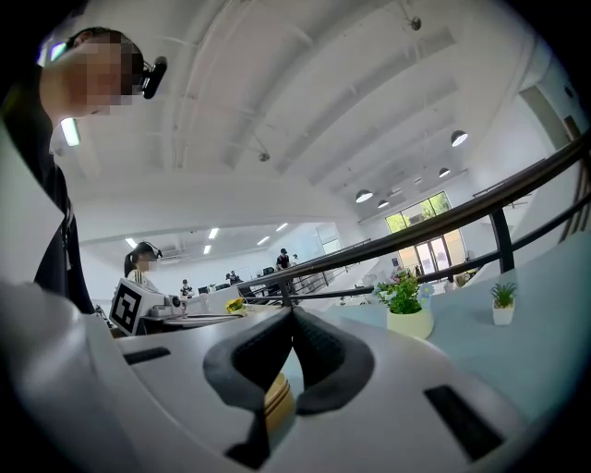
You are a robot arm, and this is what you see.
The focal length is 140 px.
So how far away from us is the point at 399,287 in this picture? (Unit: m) 0.30
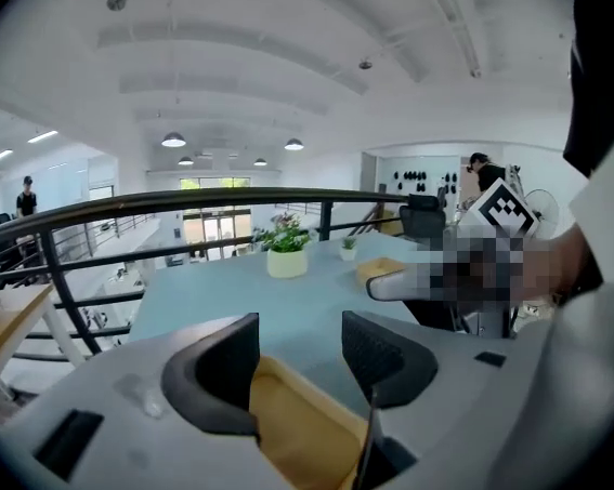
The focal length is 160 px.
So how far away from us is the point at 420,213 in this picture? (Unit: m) 1.45
